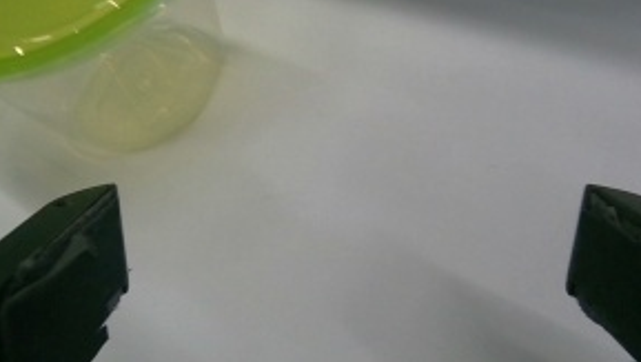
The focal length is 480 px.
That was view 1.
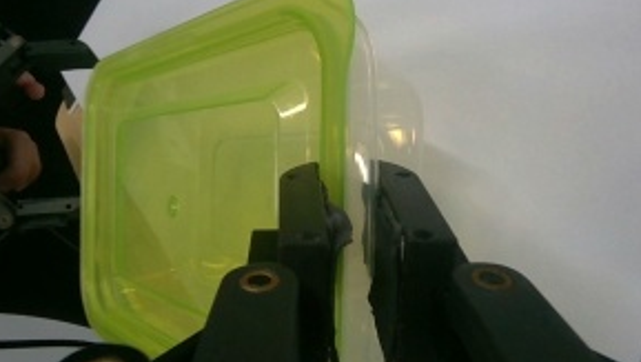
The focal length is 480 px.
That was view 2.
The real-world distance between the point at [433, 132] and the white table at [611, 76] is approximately 5.6 cm.
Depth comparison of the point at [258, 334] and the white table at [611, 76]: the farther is the white table at [611, 76].
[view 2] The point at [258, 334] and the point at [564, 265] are 10.4 cm apart.
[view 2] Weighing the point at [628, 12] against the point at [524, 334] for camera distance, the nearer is the point at [524, 334].
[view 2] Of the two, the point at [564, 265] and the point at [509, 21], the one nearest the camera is the point at [564, 265].
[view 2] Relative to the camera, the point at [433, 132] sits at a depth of 17.3 cm.
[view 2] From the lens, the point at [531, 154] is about 14.9 cm away.
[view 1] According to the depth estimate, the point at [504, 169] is 15.3 cm from the camera.
